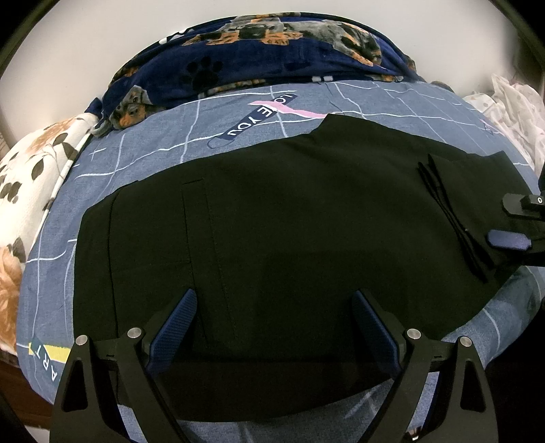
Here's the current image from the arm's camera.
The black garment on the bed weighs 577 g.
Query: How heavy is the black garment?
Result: 577 g
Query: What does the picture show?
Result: A pair of black shorts or trousers lies spread on a blue-grey patterned bedsheet, with a navy animal-print blanket behind it and gripper fingers in the foreground.
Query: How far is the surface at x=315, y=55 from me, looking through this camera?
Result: 0.282 m
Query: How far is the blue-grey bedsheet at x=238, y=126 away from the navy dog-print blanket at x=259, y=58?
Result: 0.177 m
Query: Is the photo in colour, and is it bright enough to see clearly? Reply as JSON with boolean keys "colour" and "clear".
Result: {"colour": true, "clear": true}
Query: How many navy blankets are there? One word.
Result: One
